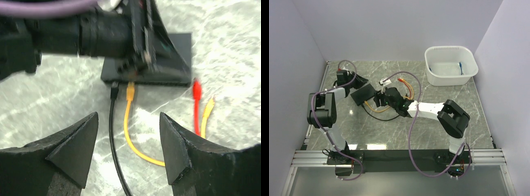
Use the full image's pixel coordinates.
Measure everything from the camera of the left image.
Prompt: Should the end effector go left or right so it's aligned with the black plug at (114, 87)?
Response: Left.

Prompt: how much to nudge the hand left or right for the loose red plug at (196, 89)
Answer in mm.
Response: Right: 108 mm.

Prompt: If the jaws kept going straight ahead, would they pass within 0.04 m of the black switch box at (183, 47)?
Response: No.

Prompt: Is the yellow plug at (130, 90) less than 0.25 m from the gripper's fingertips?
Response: Yes.

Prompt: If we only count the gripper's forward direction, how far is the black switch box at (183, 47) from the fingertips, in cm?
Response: Approximately 16.9 cm.

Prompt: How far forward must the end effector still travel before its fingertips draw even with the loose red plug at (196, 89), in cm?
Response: Approximately 9.8 cm.

